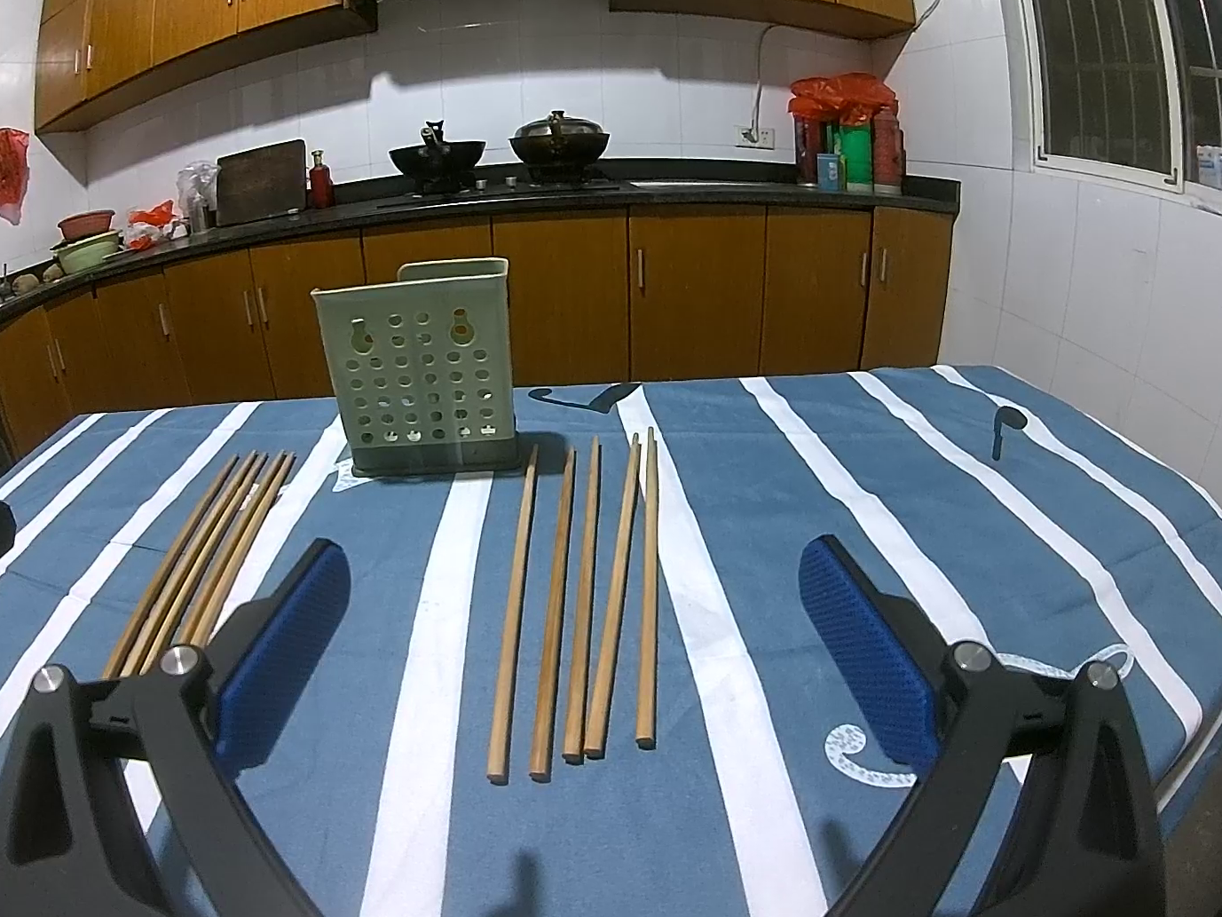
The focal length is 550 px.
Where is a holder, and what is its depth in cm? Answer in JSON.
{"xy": [421, 370], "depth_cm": 35.9}
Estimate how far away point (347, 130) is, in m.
1.78
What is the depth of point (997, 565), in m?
0.25
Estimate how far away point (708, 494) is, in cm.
35.5
